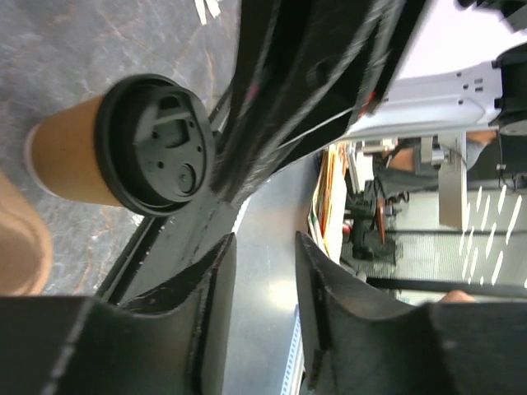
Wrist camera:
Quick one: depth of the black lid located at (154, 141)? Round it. 7 inches.
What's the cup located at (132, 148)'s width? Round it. 3 inches.
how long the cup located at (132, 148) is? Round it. 5 inches.
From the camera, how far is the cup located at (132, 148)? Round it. 7 inches.
